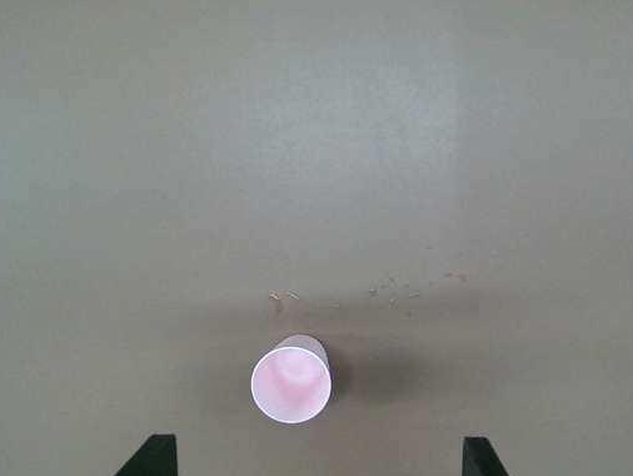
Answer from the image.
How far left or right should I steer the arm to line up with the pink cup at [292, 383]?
0.057 metres to the left
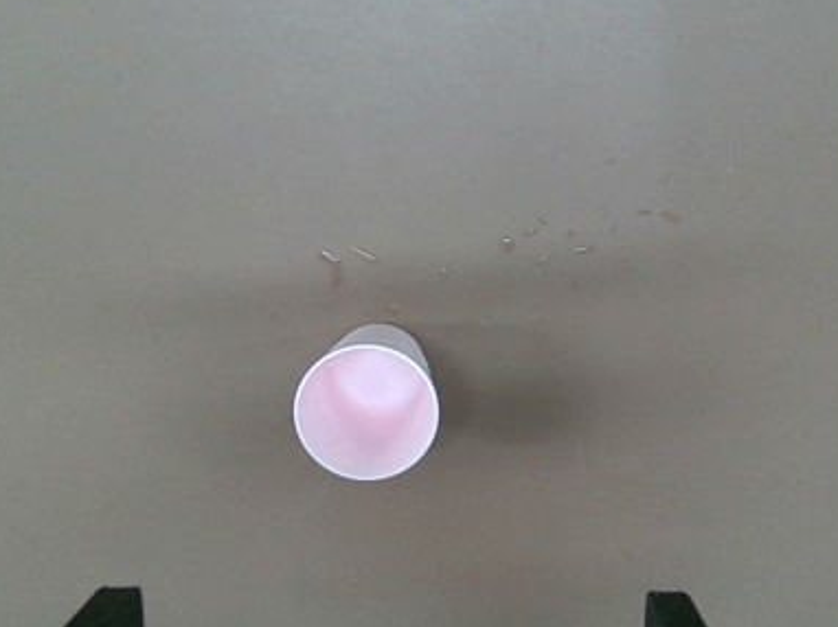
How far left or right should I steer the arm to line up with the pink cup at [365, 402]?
0.044 metres to the left
